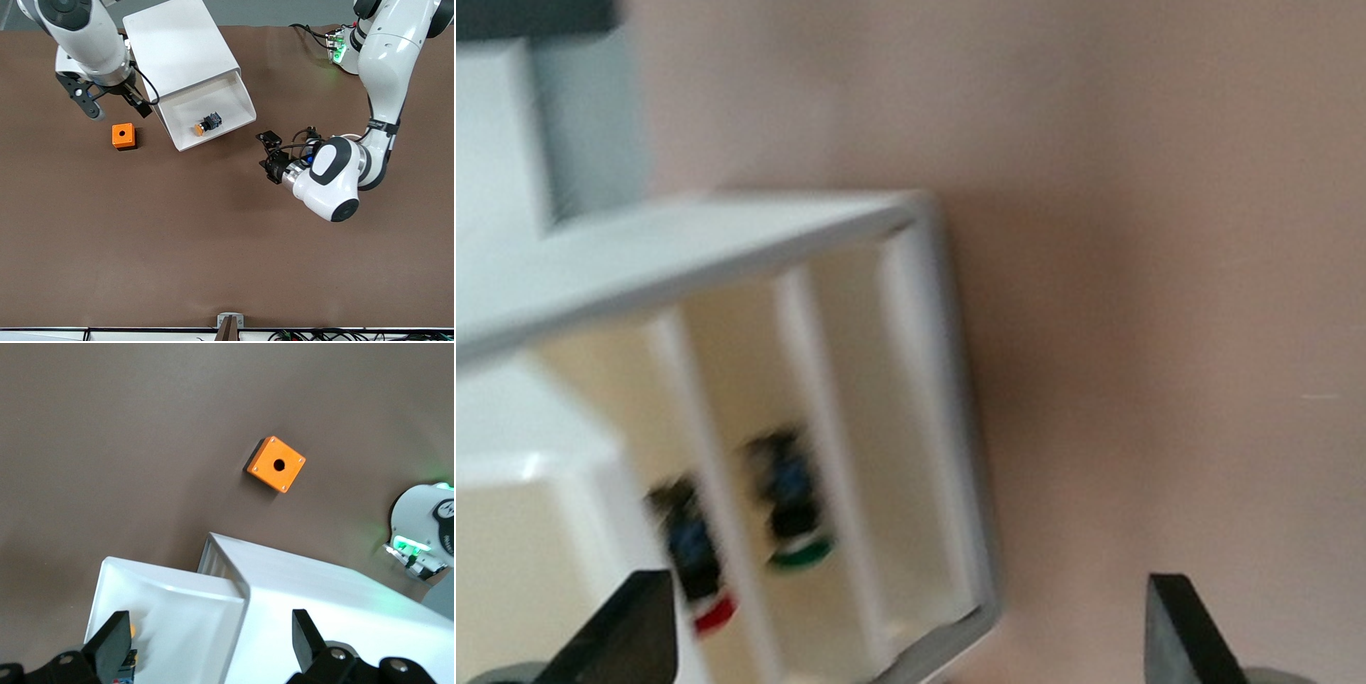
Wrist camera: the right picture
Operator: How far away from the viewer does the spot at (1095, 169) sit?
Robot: Looks like 343 mm.
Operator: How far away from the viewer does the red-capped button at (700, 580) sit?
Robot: Looks like 423 mm.
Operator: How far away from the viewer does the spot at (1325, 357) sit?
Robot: Looks like 280 mm.
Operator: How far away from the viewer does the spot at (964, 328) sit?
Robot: Looks like 459 mm.
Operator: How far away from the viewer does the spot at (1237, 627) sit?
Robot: Looks like 355 mm.
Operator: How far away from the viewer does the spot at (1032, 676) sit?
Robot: Looks like 513 mm.
